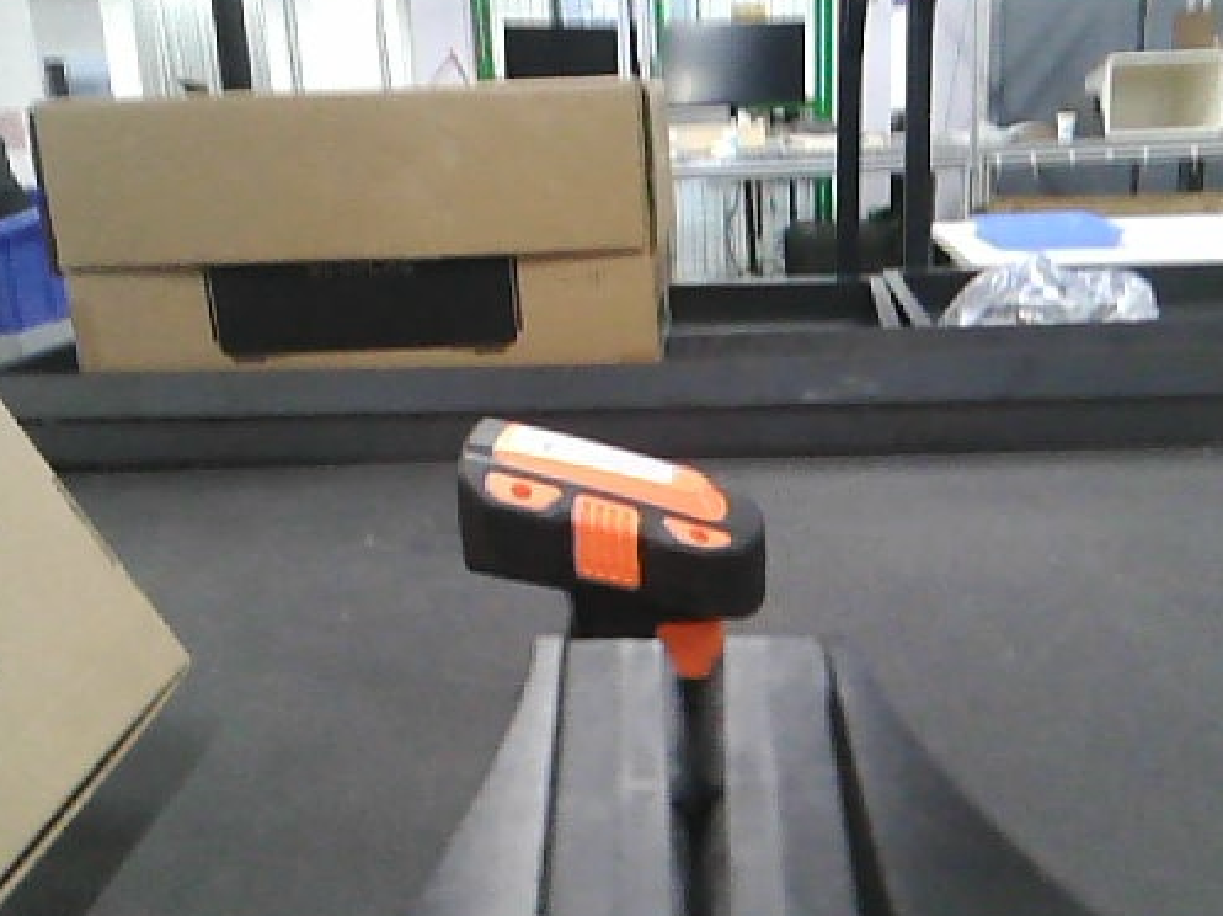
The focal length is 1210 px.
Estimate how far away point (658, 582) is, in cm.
37.7
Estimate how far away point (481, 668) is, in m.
0.64
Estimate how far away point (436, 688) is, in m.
0.62
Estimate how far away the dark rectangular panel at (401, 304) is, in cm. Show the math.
Actual size ≈ 25.0 cm
Endpoints: (210, 312), (515, 300)
Apparent size = √((515 − 210)² + (312 − 300)²) = 305 px
Distance = focal length × actual size ÷ apparent size = 1210 × 25.0 ÷ 305 = 99.2 cm
